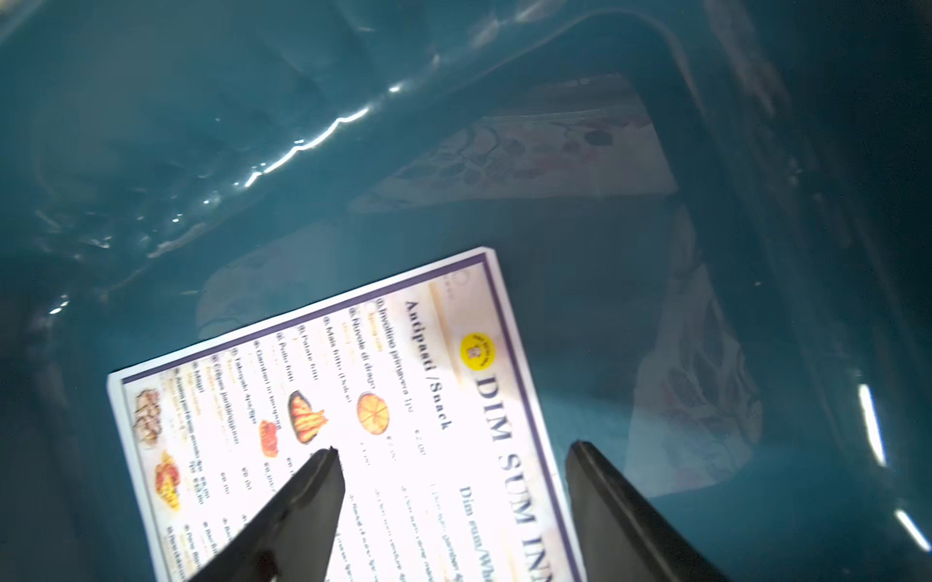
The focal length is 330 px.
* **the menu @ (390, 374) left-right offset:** 2.7 centimetres left
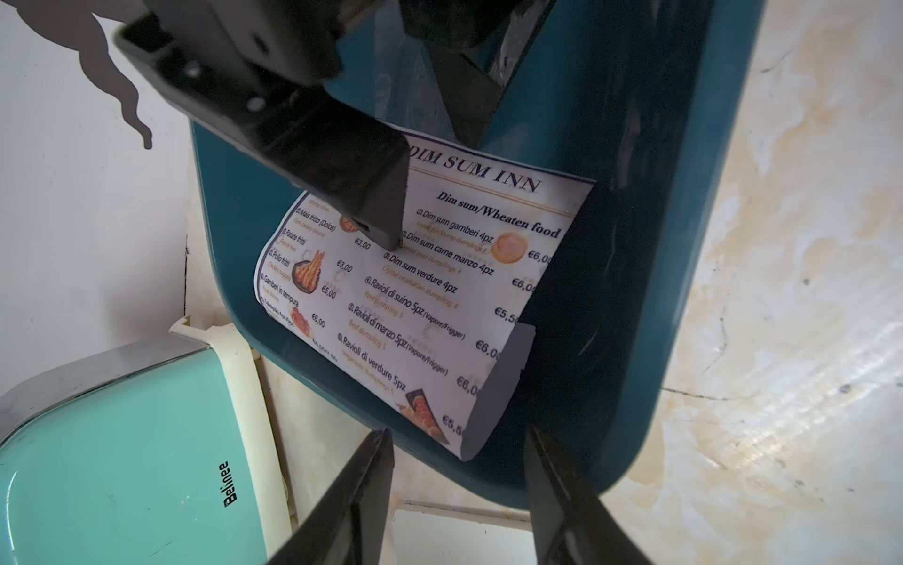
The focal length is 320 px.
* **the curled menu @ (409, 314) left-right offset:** 1.7 centimetres left
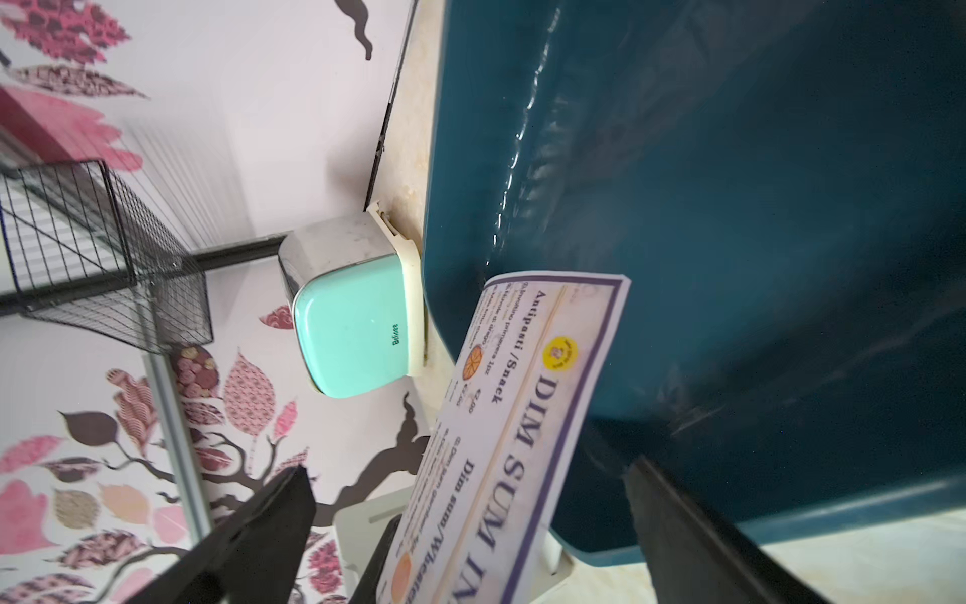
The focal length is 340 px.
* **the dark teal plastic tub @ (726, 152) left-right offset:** 11.4 centimetres right
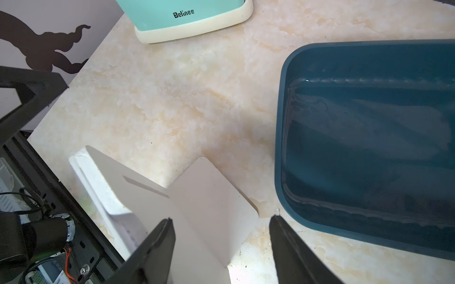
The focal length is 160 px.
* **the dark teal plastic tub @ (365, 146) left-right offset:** 23.6 centimetres right
